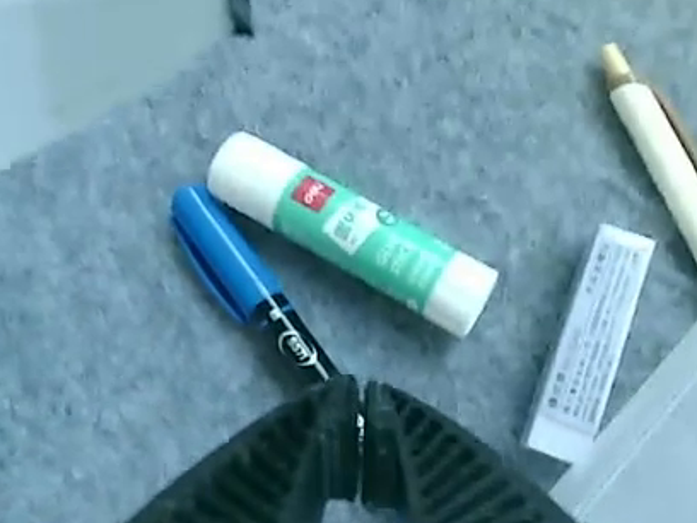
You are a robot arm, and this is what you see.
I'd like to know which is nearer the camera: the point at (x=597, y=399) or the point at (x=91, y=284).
the point at (x=597, y=399)
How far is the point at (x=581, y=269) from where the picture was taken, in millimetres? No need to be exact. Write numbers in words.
one hundred ninety-nine millimetres
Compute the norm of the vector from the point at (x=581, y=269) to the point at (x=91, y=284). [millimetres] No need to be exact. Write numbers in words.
one hundred thirty-six millimetres
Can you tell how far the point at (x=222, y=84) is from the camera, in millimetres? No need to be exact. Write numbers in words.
two hundred thirty-five millimetres
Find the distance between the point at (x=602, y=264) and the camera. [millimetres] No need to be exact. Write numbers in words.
one hundred ninety-three millimetres
